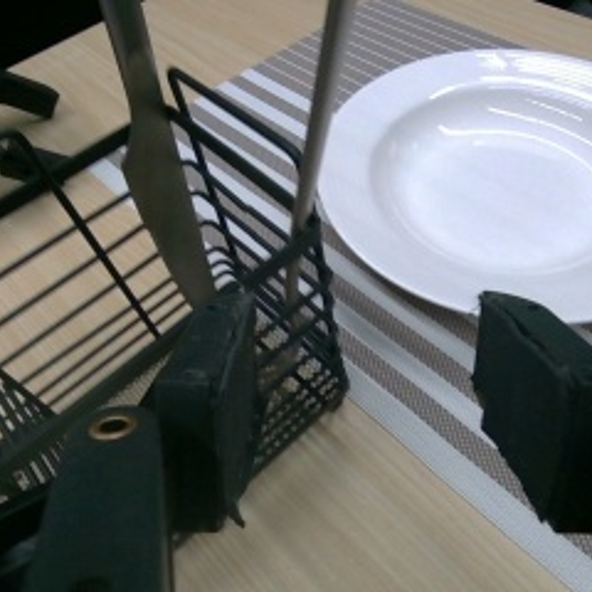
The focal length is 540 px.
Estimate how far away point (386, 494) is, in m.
0.225
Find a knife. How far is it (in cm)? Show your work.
Location: (151, 166)
Edges: (125, 160), (175, 147)
Size in the image = sqrt((175 - 125)^2 + (160 - 147)^2) = 52 px
True size ≈ 1.7 cm
Depth = focal length * true size / size in the image = 540 * 1.7 / 52 = 17.7 cm
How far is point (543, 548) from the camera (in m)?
0.207
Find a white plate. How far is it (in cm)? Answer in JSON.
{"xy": [526, 178], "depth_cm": 31.4}
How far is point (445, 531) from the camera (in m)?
0.214
